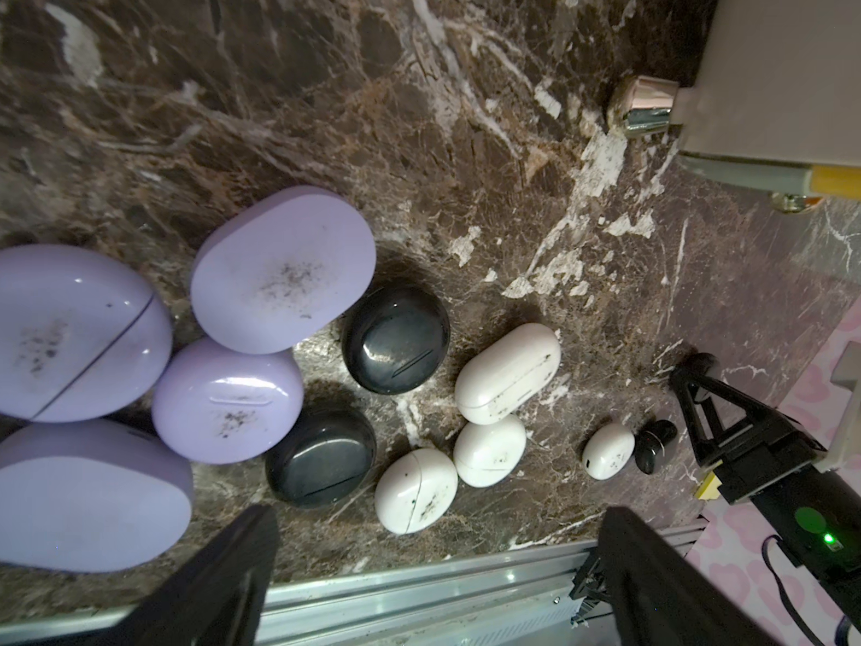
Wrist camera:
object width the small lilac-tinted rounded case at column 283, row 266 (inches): 2.2
